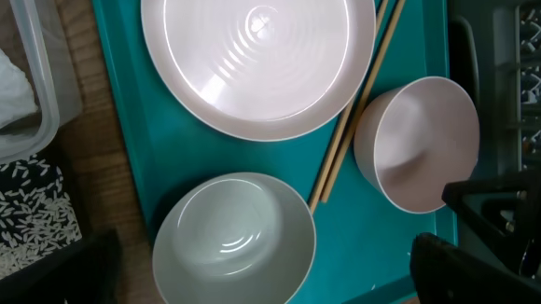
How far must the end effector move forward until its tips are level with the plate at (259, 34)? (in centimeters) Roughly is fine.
19 centimeters
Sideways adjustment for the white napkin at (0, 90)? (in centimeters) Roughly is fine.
left by 17 centimeters
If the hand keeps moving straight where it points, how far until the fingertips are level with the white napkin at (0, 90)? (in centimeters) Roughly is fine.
12 centimeters
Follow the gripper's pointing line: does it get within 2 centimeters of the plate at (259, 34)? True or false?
false
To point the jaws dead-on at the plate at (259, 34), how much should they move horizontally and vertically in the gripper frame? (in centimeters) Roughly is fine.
left by 1 centimeter / up by 4 centimeters
